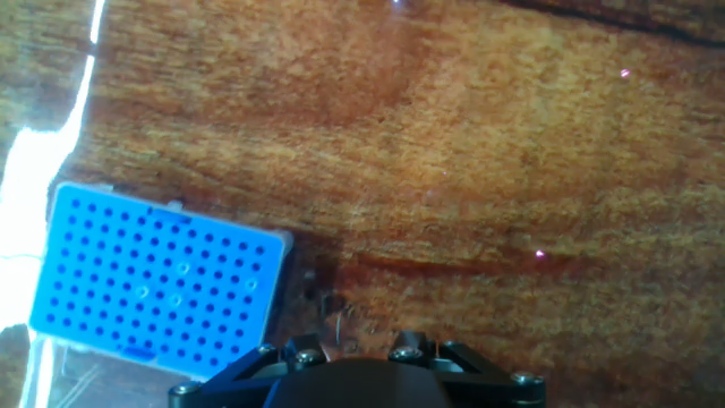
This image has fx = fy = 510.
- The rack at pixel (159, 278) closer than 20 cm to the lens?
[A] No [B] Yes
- A
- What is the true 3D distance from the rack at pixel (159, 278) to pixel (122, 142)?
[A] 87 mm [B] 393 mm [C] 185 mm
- A
